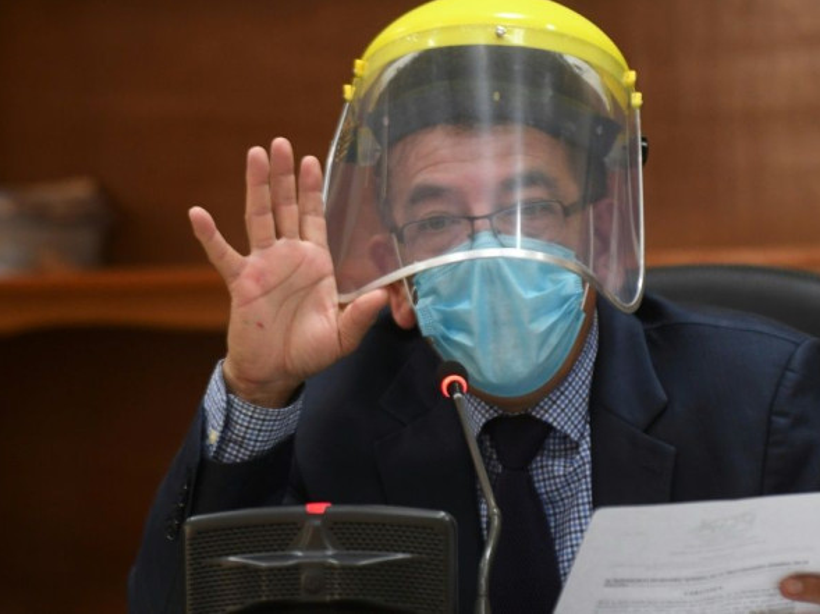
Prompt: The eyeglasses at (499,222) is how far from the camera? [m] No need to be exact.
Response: Roughly 1.5 m from the viewpoint.

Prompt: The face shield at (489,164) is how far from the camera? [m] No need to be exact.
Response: Roughly 1.6 m from the viewpoint.

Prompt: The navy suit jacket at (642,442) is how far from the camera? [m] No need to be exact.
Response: Roughly 1.7 m from the viewpoint.

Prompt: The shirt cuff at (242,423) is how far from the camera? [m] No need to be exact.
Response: Roughly 1.6 m from the viewpoint.

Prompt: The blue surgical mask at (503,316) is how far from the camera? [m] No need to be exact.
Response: Roughly 1.5 m from the viewpoint.

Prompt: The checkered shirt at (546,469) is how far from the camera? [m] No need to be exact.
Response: Roughly 1.7 m from the viewpoint.

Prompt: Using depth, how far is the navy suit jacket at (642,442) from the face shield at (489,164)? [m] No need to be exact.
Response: Somewhere around 0.3 m.

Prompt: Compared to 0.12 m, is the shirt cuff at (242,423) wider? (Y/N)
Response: N

